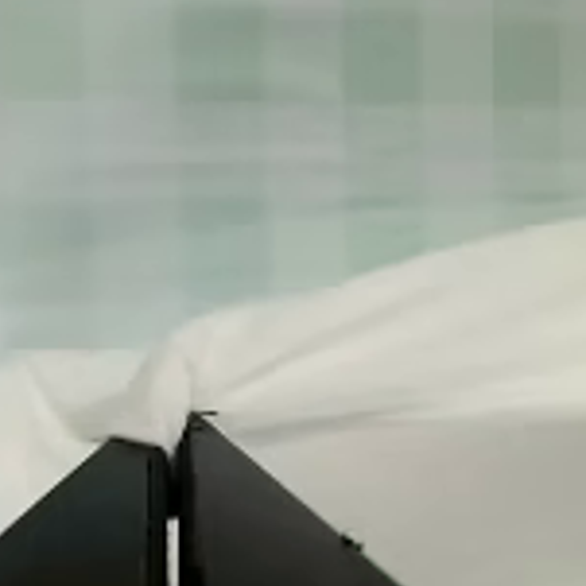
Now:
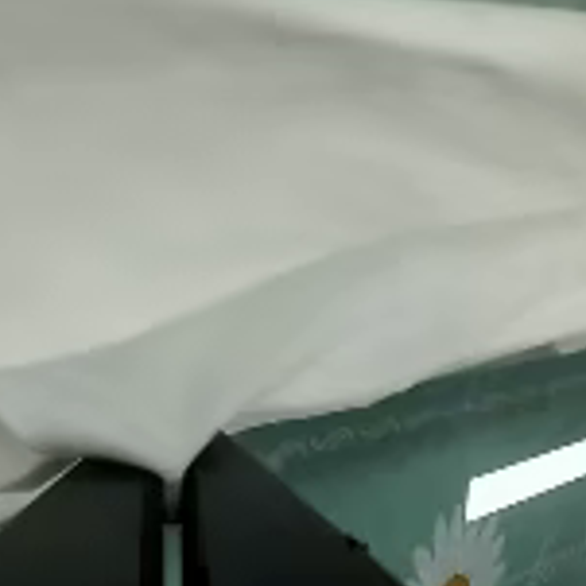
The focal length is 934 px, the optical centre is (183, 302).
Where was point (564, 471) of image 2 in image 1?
out of view
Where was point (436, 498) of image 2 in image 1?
out of view
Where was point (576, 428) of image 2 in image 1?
out of view
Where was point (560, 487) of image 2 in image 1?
out of view
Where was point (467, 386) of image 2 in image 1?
out of view
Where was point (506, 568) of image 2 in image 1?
out of view
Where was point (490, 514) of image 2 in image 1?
out of view
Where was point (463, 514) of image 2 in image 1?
out of view
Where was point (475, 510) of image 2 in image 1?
out of view
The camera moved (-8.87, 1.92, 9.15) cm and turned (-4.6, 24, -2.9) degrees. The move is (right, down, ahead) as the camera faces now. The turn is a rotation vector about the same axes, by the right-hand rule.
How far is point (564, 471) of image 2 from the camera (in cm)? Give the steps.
Same point in image 1: out of view, so can't triangulate
Estimated depth ≈ 58.7 cm
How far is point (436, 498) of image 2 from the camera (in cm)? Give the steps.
Same point in image 1: out of view, so can't triangulate
Estimated depth ≈ 48.5 cm
